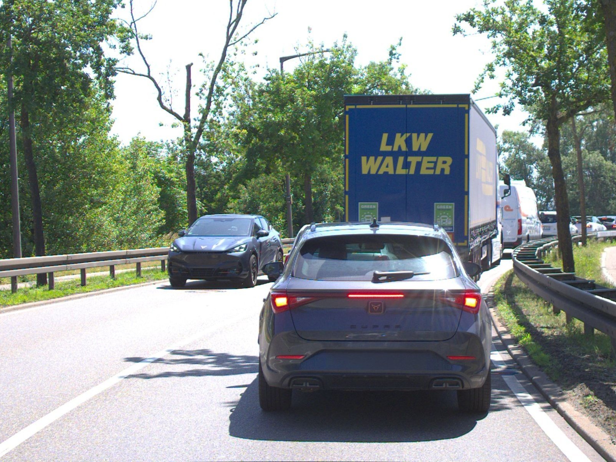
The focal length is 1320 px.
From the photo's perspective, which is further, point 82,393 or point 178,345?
point 178,345

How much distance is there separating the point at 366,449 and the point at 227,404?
2.33 meters

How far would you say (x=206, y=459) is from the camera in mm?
8109

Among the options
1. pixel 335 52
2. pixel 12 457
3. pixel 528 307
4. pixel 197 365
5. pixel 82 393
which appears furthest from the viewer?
pixel 335 52

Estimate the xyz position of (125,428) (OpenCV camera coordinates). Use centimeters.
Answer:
(-128, 138, 926)

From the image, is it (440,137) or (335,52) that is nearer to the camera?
(440,137)

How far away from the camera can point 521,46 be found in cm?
2476

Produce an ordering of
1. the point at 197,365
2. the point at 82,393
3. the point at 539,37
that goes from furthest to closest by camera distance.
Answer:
1. the point at 539,37
2. the point at 197,365
3. the point at 82,393

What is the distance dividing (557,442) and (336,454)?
1560mm

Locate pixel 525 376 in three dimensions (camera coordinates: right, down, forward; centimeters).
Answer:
(203, 135, 1237)

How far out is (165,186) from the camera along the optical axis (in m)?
49.4

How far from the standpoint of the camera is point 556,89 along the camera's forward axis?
25.7 m

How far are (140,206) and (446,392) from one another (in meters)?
39.1

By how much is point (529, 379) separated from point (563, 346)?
1.92m

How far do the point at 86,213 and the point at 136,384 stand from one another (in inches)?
1251

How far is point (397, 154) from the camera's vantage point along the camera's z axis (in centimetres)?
2687

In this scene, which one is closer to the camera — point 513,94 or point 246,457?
point 246,457

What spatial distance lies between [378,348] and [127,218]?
38.8 meters

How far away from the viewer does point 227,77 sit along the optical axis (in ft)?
130

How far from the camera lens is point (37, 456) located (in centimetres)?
826

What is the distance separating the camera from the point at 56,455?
8.25 m

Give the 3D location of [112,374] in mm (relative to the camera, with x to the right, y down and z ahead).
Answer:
(-1851, 1355, 12508)

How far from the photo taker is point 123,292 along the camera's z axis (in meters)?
26.3
